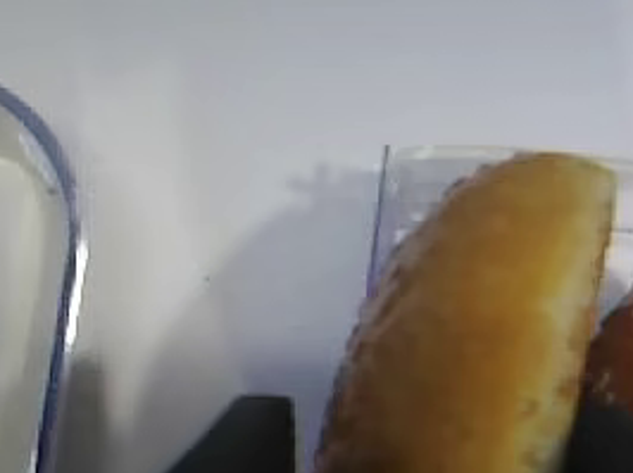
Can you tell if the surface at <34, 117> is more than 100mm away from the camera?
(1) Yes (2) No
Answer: (1) Yes
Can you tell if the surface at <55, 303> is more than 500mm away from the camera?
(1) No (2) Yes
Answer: (1) No
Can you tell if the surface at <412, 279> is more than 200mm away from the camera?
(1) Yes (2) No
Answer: (2) No
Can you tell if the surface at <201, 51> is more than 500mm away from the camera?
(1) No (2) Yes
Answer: (1) No
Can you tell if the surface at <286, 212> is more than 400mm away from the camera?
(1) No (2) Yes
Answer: (1) No
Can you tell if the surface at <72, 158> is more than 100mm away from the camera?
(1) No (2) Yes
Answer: (2) Yes
